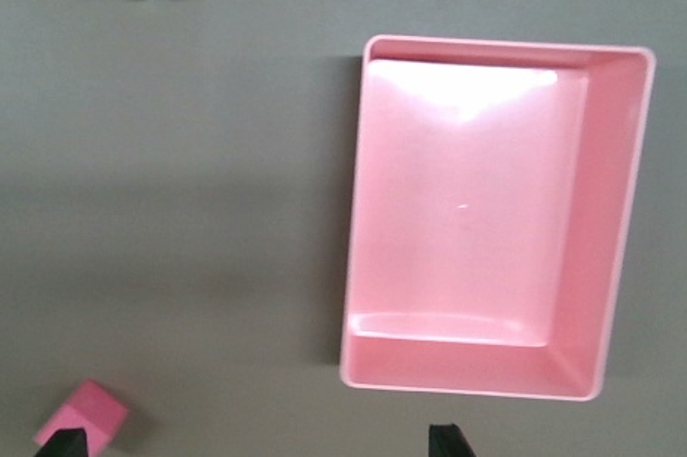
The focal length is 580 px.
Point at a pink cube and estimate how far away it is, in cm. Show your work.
Pixel: (93, 411)
Endpoints: (61, 408), (105, 445)
Size in the image = √((105 - 61)² + (445 - 408)²) = 57 px
True size ≈ 6.3 cm
Distance from the camera = focal length × true size / size in the image = 580 × 6.3 / 57 = 64.1 cm
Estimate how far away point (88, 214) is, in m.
0.63
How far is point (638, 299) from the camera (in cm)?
62.4
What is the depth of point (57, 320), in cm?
66.0
